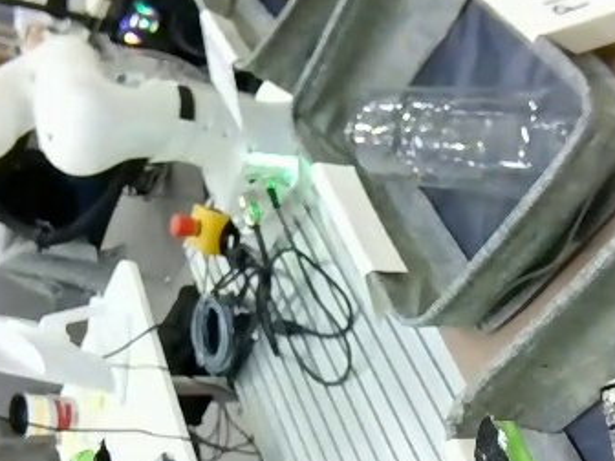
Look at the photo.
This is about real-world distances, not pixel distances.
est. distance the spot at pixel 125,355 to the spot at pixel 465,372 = 790 millimeters
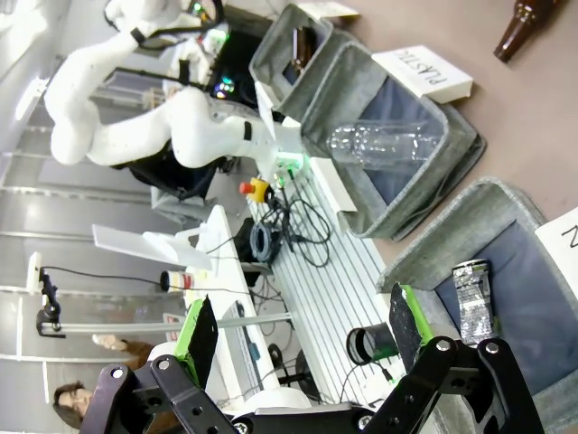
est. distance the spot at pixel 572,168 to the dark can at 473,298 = 210 millimeters
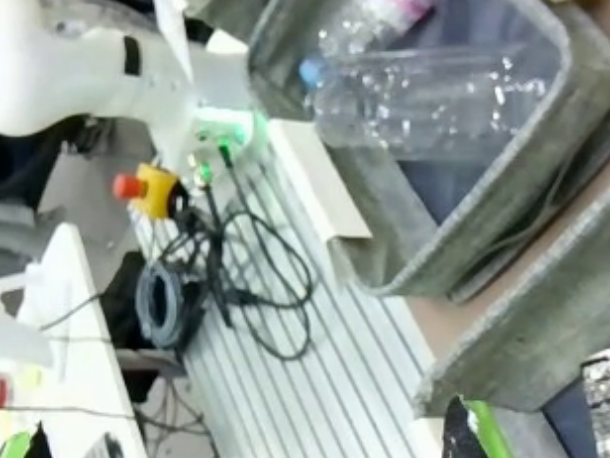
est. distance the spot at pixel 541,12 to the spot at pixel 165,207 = 813 millimeters
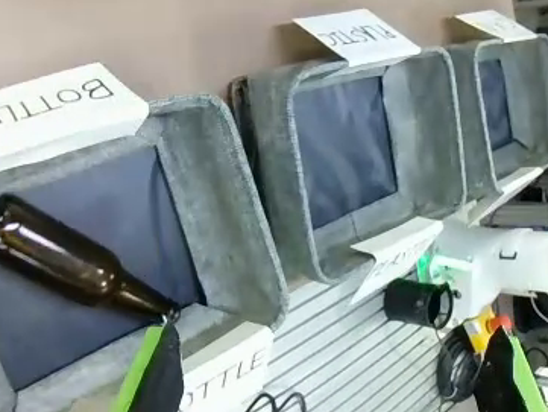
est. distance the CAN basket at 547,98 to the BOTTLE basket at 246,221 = 688 millimeters
